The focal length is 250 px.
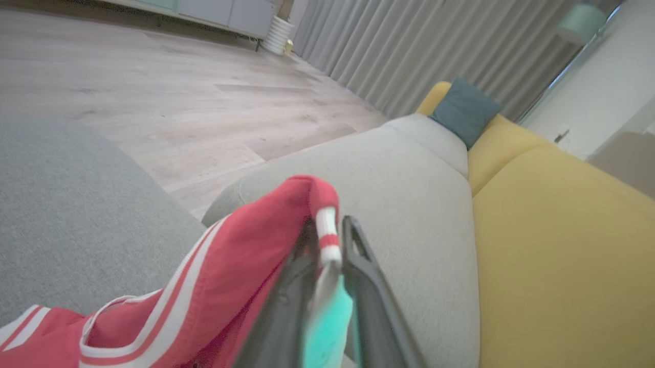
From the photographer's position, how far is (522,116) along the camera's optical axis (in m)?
2.742

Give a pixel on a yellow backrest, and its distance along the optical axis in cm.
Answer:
(563,256), 46.7 cm

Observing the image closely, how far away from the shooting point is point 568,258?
450 millimetres

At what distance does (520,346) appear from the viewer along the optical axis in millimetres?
407

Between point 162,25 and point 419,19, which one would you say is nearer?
point 162,25

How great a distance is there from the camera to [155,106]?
3.662 ft

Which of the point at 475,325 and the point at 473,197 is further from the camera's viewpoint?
the point at 473,197

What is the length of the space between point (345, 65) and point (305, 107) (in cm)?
177.3

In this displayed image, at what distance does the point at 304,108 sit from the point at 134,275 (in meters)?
1.975

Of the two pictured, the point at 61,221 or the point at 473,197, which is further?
the point at 473,197

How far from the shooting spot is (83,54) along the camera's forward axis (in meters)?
1.158

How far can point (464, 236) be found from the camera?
2.339 feet

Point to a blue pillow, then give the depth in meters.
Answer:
[462,110], 2.169 meters

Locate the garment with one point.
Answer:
(246,256)

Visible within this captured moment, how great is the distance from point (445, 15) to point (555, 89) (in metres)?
1.396

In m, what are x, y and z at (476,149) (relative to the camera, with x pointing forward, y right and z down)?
(1.902, 1.127, -0.419)

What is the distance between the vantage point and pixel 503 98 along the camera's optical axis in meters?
2.776

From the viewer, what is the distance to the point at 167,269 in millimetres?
257

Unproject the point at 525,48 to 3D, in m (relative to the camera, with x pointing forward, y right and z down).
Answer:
(2.549, 2.071, -1.643)

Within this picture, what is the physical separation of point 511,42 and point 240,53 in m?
2.802
